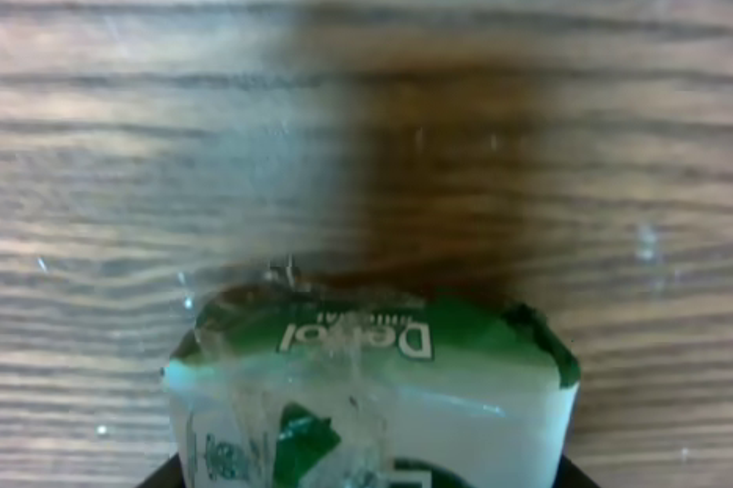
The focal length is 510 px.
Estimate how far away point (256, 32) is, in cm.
7.2
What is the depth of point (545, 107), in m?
0.075
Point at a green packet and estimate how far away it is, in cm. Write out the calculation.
Position in the image: (372, 444)
Opposite edges: (171, 419), (567, 419)
Span in pixels = 567 - 171 = 396 px
Real span: about 5.1 cm
Distance from the camera = focal length * real span / span in pixels = 510 * 5.1 / 396 = 6.6 cm
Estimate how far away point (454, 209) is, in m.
0.081
